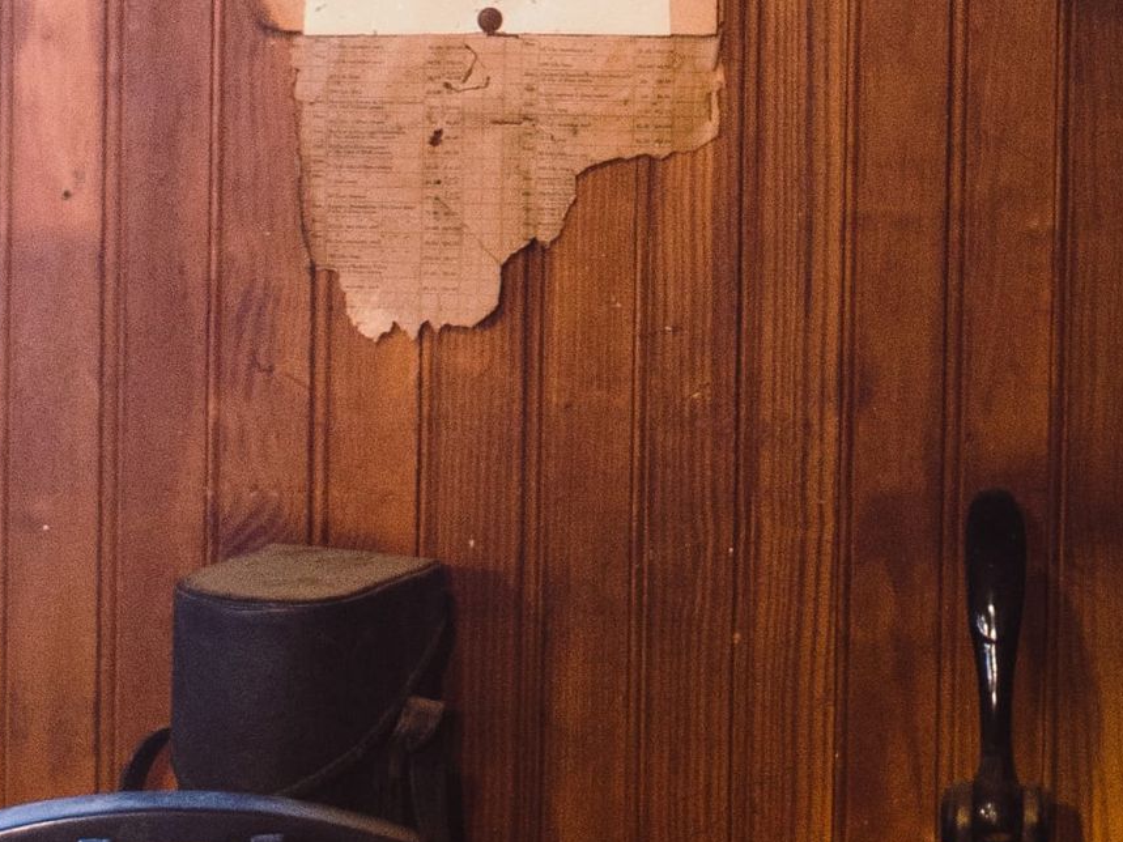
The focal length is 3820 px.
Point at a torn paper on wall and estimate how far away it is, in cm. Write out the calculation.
Pixel: (472, 149)
Edge pixels: (305, 217), (718, 55)
Size in pixels = √((718 - 305)² + (217 - 55)²) = 444 px
Physical size ≈ 21.7 cm
Depth = focal length · physical size / size in pixels = 3820 · 21.7 / 444 = 186.7 cm
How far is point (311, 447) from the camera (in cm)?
188.8
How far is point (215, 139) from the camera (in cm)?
186.0
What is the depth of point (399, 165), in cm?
186.8
